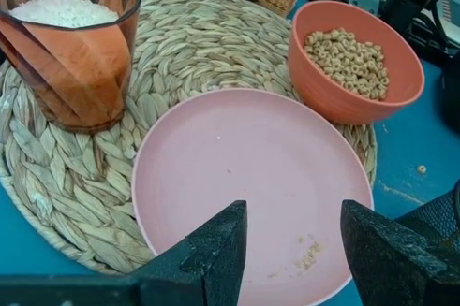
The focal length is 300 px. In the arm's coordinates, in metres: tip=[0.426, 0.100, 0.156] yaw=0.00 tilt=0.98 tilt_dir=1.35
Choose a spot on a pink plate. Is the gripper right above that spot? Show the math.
Pink plate: pixel (239, 145)
Where the gripper would land: (225, 296)
Gap right in the image: about 0.001 m
Gap up in the image: about 0.131 m
Image right, in the arm's axes = (cos(yaw), sin(yaw)) = (cos(0.00), sin(0.00)) = (1.000, 0.000)
Image up, in the arm's axes = (-sin(yaw), cos(yaw)) = (0.000, 1.000)
Move = gap right * image right + gap up * image up = 0.001 * (1.000, 0.000) + 0.131 * (0.000, 1.000) = (0.001, 0.131) m
Target = tip + move = (0.426, 0.100) + (0.001, 0.131) = (0.427, 0.231) m
Distance to move = sqrt(0.001^2 + 0.131^2) = 0.131 m
Lined up (within 0.02 m)? 0.131 >= 0.02, so no
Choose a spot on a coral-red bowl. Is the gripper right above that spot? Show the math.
Coral-red bowl: pixel (324, 16)
Where the gripper would land: (225, 296)
Gap right in the image: about 0.075 m
Gap up in the image: about 0.284 m
Image right, in the arm's axes = (cos(yaw), sin(yaw)) = (cos(0.00), sin(0.00)) = (1.000, 0.000)
Image up, in the arm's axes = (-sin(yaw), cos(yaw)) = (0.000, 1.000)
Move = gap right * image right + gap up * image up = 0.075 * (1.000, 0.000) + 0.284 * (0.000, 1.000) = (0.075, 0.284) m
Target = tip + move = (0.426, 0.100) + (0.075, 0.284) = (0.501, 0.384) m
Distance to move = sqrt(0.075^2 + 0.284^2) = 0.294 m
Lined up (within 0.02 m)? 0.294 >= 0.02, so no
